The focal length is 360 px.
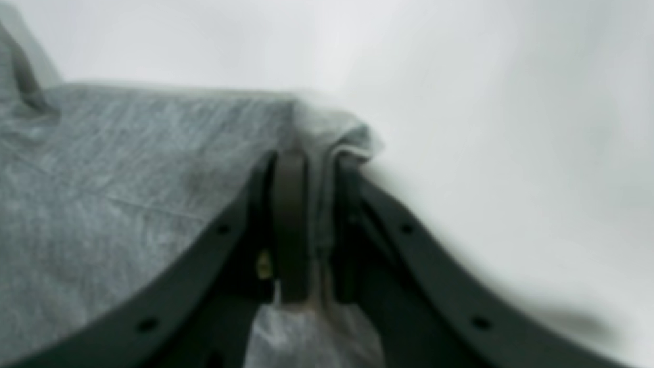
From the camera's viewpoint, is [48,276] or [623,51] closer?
[623,51]

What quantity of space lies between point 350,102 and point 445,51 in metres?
0.03

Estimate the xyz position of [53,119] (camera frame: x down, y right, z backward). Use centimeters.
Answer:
(-2.5, -10.7, -13.7)

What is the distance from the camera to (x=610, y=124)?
0.10 metres

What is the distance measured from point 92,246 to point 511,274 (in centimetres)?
14.3

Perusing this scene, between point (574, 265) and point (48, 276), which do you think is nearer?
point (574, 265)

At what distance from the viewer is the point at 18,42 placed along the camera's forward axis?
0.484 feet

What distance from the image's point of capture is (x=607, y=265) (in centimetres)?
9.6

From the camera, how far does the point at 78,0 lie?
14.4 centimetres

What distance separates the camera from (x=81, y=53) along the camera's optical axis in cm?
14.2

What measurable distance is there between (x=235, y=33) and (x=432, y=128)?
7.4 centimetres

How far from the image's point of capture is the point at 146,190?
127mm

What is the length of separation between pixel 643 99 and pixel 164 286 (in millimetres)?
121

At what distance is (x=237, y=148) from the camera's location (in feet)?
0.39

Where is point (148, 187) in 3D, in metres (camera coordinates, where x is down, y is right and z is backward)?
(0.001, -0.064, -0.127)

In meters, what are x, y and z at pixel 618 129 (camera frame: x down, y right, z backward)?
(-0.014, 0.075, -0.096)

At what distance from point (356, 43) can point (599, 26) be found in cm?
6.4

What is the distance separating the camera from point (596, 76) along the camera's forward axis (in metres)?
0.10

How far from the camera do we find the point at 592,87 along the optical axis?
97mm

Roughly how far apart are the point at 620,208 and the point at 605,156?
14mm
